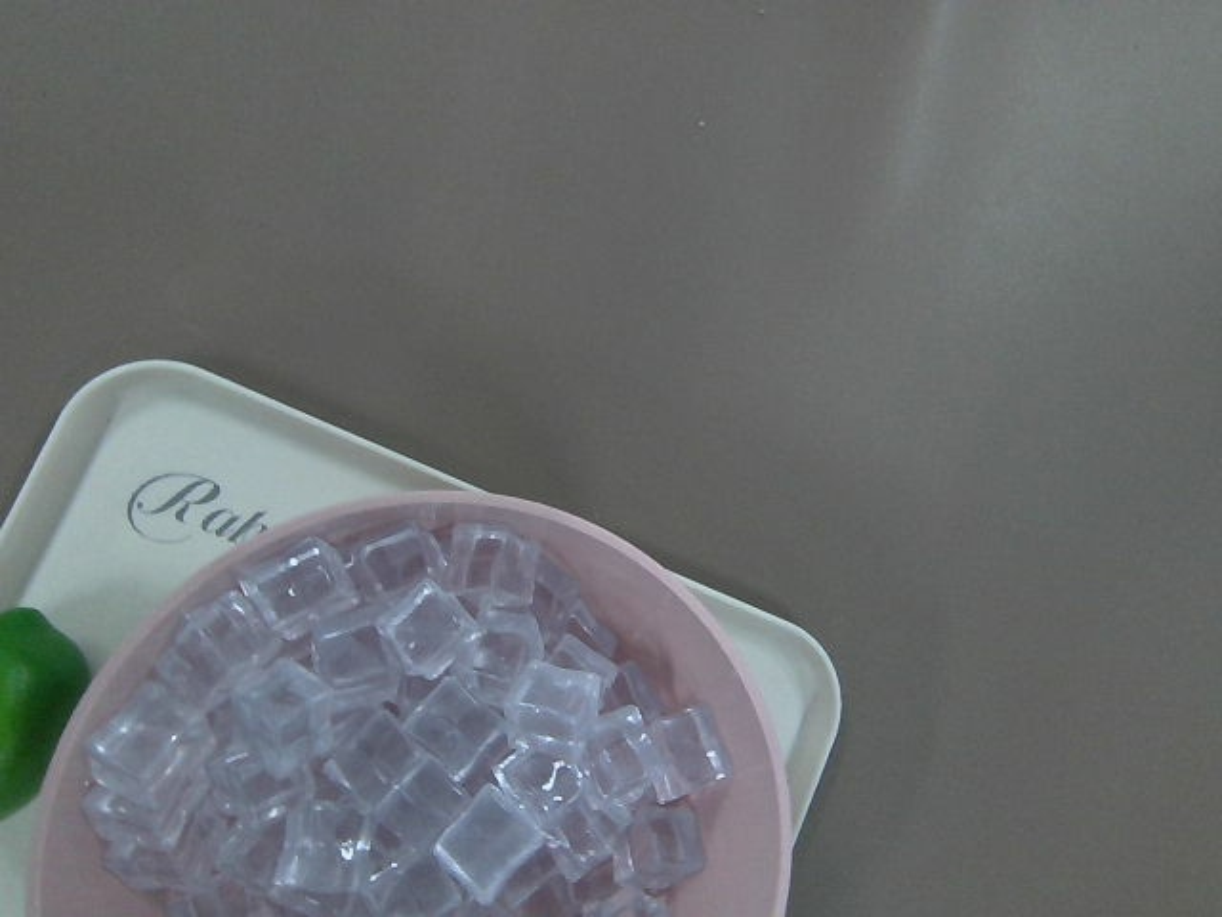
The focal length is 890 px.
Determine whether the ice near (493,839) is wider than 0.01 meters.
yes
